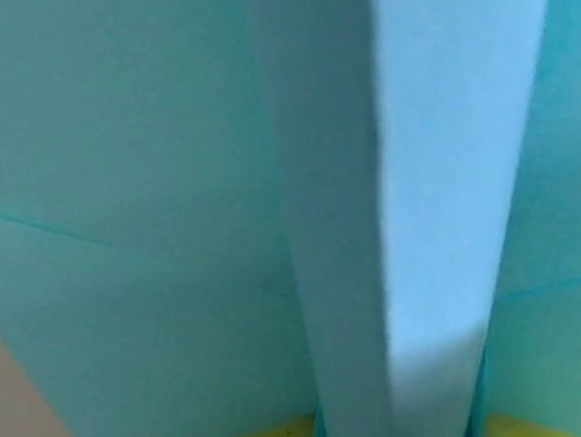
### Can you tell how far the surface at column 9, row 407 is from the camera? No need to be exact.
I'd estimate 10 centimeters.

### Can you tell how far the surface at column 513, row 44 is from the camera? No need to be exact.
I'd estimate 6 centimeters.

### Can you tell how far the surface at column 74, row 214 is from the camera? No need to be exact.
I'd estimate 9 centimeters.

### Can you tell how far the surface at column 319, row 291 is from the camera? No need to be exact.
I'd estimate 7 centimeters.

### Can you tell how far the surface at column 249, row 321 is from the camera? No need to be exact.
I'd estimate 9 centimeters.

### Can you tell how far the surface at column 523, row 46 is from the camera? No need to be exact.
I'd estimate 6 centimeters.

